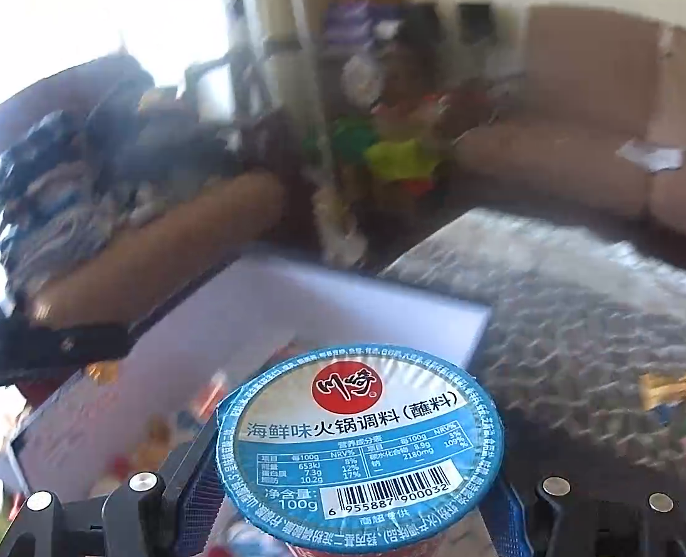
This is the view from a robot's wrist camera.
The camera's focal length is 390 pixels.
* **depth to the round sauce cup at (358, 453):** 8.7 centimeters
* **distance from camera to the point at (198, 192):** 91.0 centimeters
* **d(the round sauce cup at (358, 453), the point at (284, 87)):** 148.2 centimeters
